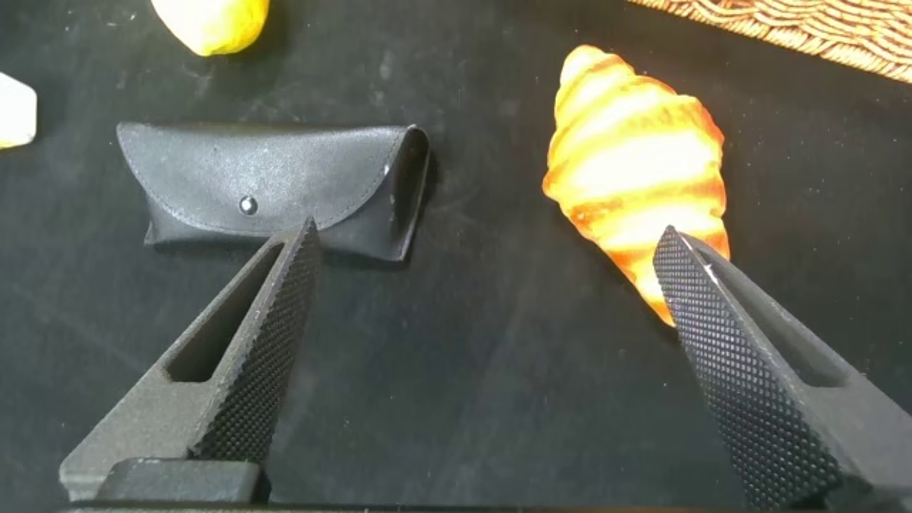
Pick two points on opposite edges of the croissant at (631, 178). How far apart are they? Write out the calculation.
Physical size ≈ 7.8 cm
Edges: (579, 229), (705, 109)
Apparent size = √((705 - 579)² + (229 - 109)²) = 174 px
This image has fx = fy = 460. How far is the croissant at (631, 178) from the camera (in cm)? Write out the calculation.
Distance from the camera = focal length · physical size / apparent size = 460 · 7.8 / 174 = 20.6 cm
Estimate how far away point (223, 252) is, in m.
0.277
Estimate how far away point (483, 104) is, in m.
0.267
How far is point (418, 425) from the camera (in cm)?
24.3
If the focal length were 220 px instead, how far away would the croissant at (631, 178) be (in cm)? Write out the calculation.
Distance from the camera = focal length · physical size / apparent size = 220 · 7.8 / 174 = 9.9 cm
